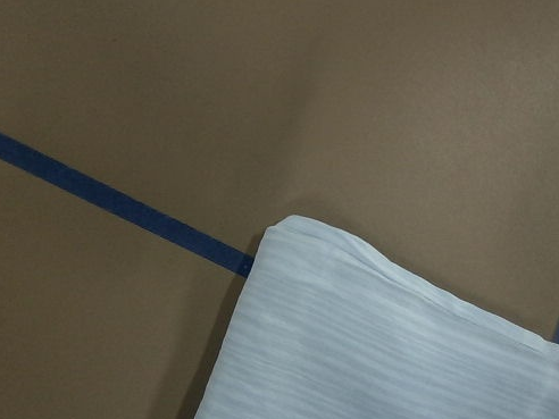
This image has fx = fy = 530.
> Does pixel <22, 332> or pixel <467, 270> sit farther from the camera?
pixel <467, 270>
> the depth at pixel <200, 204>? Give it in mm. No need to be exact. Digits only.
238
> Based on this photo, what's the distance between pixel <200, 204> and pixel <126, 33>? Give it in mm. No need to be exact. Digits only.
83
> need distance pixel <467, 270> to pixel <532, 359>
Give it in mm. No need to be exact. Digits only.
54
